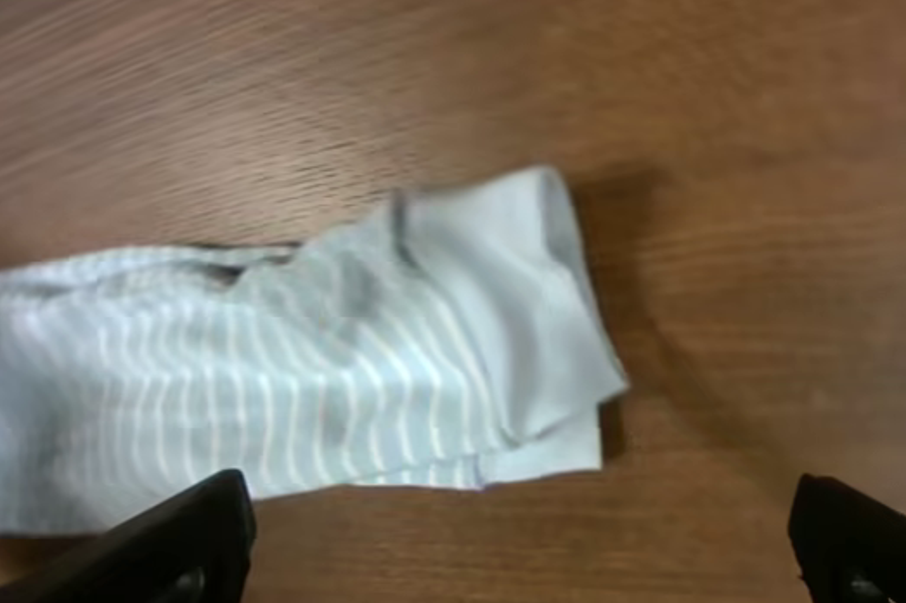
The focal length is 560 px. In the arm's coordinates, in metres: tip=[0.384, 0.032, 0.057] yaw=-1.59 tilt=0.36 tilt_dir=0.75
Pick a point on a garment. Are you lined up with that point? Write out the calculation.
Garment: at (376, 356)
Going straight down, the gripper lands at: (591, 388)
Gap right in the image ≈ -0.064 m
Gap up in the image ≈ 0.005 m
Image right, in the arm's axes = (cos(yaw), sin(yaw)) = (cos(-1.59), sin(-1.59)) = (-0.019, -1.000)
Image up, in the arm's axes = (-sin(yaw), cos(yaw)) = (1.000, -0.019)
Move = gap right × image right + gap up × image up = -0.064 × (-0.019, -1.000) + 0.005 × (1.000, -0.019) = (0.006, 0.064) m
New position = tip + move = (0.384, 0.032) + (0.006, 0.064) = (0.390, 0.096) m
Length of the move = √(0.006² + 0.064²) = 0.064 m
Lined up (within 0.02 m)? 0.064 ≥ 0.02, so no
